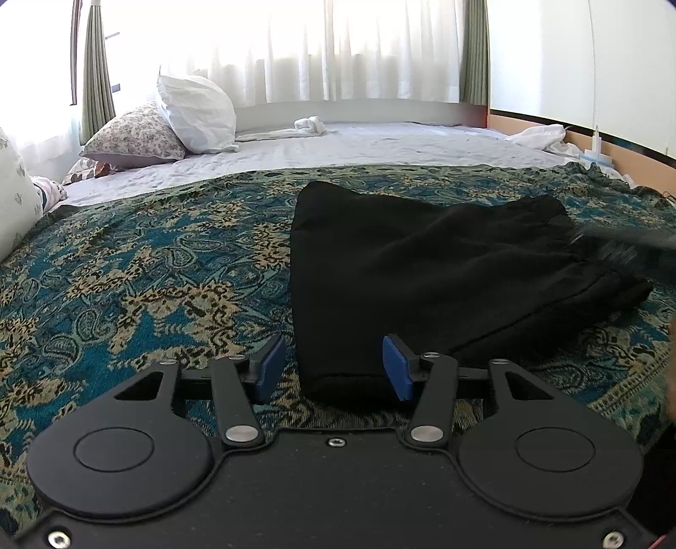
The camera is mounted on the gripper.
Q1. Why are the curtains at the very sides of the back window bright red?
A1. They aren't red; they're grayish green.

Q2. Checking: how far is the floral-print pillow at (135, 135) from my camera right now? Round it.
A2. Roughly 85 cm.

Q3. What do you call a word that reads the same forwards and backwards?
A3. It is called a palindrome.

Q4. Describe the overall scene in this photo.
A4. A bright bedroom is seen from behind a dark gripper, with a bed covered by a patterned spread. A piece of black fabric lies on the bed in front of the gripper, and pillows rest toward the back left. Light comes in through sheer white curtains.

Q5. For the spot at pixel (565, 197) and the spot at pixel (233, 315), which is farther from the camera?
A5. Probably the spot at pixel (565, 197).

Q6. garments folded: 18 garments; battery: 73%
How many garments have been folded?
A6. 18 garments

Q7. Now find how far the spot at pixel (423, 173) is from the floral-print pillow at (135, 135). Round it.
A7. Looks like 94 cm.

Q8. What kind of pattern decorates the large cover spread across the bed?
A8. It has an ornate floral and paisley pattern in teal, dark blue and beige.

